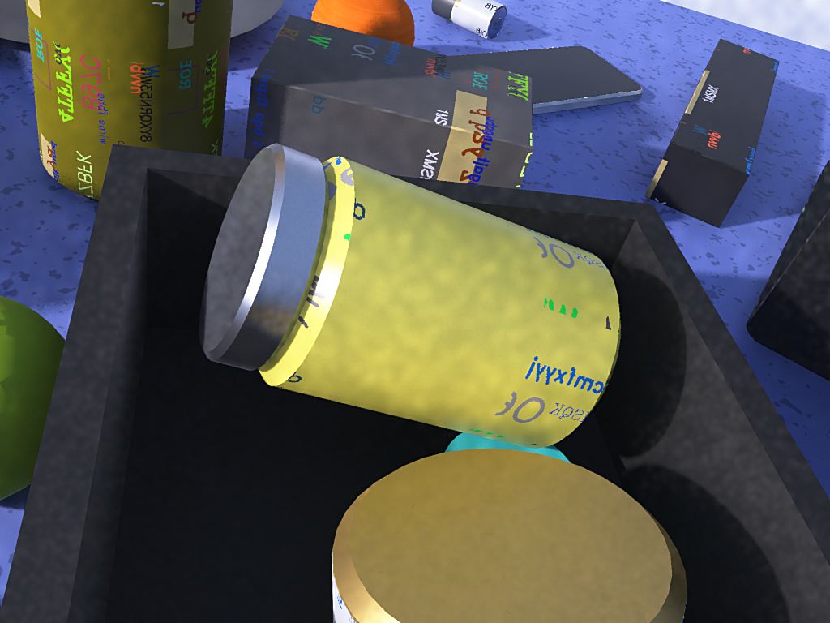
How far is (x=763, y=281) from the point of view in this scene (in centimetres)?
43.7

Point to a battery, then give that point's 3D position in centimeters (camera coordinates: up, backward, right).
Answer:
(473, 15), at (21.3, -58.6, 4.2)

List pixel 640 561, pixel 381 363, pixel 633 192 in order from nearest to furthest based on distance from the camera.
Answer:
pixel 640 561, pixel 381 363, pixel 633 192

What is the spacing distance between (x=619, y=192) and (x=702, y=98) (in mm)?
94

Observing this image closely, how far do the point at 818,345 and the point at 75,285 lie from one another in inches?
12.76

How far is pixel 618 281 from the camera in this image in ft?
1.037

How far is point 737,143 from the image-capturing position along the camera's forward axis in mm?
468

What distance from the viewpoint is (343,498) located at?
0.892ft

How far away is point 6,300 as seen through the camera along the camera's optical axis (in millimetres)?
237

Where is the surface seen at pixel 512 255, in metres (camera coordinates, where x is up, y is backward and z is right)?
(0.016, -0.230, 0.028)

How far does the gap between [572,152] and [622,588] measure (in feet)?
1.174

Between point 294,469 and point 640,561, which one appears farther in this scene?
point 294,469

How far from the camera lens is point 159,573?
23.9 cm

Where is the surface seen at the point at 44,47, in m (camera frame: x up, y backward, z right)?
(0.103, -0.318, -0.145)

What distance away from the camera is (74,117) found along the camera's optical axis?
1.083ft

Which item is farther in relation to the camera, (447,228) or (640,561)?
(447,228)

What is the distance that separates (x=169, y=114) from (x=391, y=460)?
0.170 m

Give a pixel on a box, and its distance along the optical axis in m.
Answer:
(716,135), 0.470 m

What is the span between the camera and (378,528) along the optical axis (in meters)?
0.198
